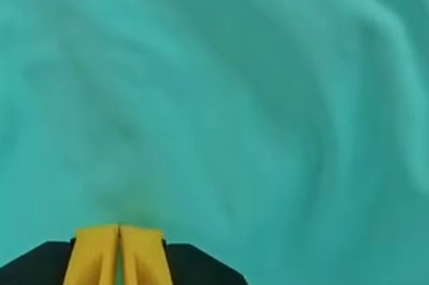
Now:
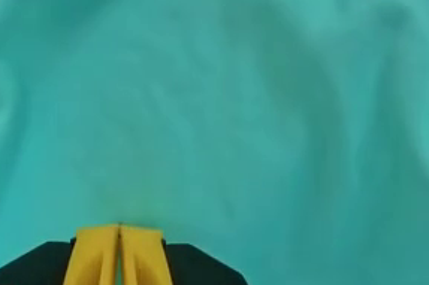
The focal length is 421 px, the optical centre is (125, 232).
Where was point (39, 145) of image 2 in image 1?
[35, 142]
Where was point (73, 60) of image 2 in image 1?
[71, 57]
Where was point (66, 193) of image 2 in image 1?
[62, 191]
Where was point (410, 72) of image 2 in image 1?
[396, 82]
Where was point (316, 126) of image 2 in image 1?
[308, 130]
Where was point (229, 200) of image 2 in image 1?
[225, 200]
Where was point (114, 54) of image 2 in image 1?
[112, 53]
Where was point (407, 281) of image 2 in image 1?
[389, 276]
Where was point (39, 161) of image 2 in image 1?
[34, 159]
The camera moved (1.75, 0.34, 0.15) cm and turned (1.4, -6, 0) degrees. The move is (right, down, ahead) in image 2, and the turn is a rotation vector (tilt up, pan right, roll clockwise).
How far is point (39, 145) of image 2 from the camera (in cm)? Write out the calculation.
Match in image 1: (35, 142)
Lens distortion: small
Without the rotation = (35, 142) rotated by (-1.4, 6, 0) degrees = (81, 154)
Disparity in x = 81 - 39 = 42 px
Pixels from centre = 81 - 125 = -44 px
Depth = (focal length * move right - pixels from centre * move ahead) / disparity = (421 * 1.75 - (-44) * 0.15) / 42 = (736.75 - (-6.6)) / 42 = 743.35 / 42 = 17.7 cm
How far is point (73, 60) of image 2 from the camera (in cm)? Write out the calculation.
Match in image 1: (71, 57)
Lens distortion: too large to triangulate
Depth by eye: about 17.6 cm
